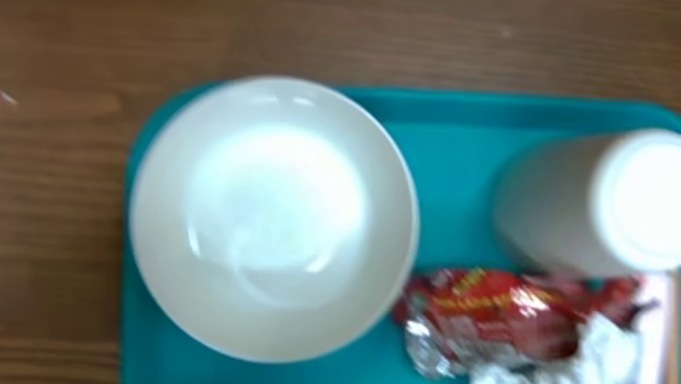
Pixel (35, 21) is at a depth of 28.1 cm.
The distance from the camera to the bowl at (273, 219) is 27.1 cm.
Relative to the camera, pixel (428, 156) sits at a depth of 29.6 cm.
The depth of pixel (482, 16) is 30.7 cm.
